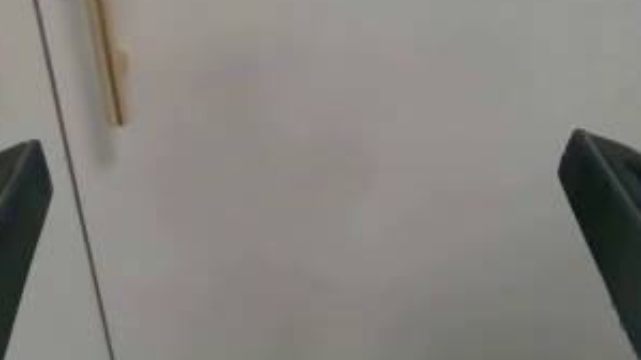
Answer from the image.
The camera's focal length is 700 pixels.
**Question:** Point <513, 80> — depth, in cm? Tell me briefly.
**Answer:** About 38.9 centimetres from the camera.

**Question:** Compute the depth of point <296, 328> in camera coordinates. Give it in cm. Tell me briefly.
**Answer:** Approximately 50.0 centimetres.

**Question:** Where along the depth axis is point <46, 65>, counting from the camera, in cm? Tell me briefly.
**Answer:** Approximately 36.2 centimetres.

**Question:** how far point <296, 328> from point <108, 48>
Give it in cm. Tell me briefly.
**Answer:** Best guess: 24.7 centimetres.

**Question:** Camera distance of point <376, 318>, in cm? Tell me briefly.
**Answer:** About 49.6 centimetres from the camera.

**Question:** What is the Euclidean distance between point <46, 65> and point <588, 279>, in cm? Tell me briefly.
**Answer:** Roughly 37.2 centimetres in a straight line.

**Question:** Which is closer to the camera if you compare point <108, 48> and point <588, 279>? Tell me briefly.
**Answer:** The closer one is point <108, 48>.

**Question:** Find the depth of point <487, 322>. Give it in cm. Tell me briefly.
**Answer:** The camera is 50.5 centimetres from point <487, 322>.

